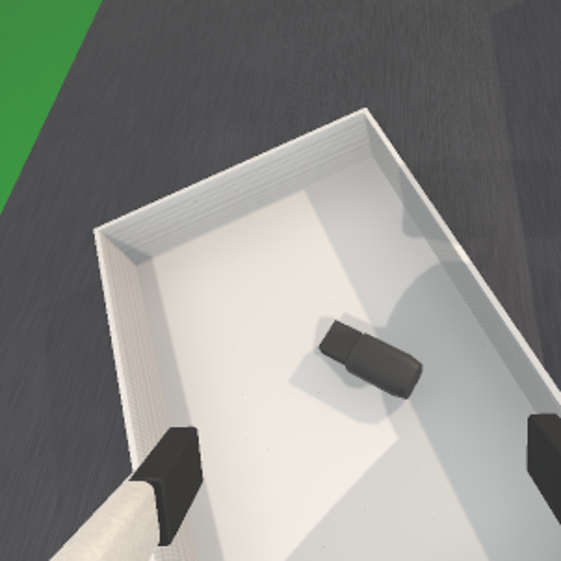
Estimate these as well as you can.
Looking through the camera, the surface at (158, 424) is about 22.1 centimeters away.
The distance between the lens and the plug @ (372, 359) is 19.8 centimeters.
The range from the camera to the surface at (71, 39) is 179.5 centimeters.
The estimated depth of the tray @ (329, 480) from the camera is 19.6 centimeters.
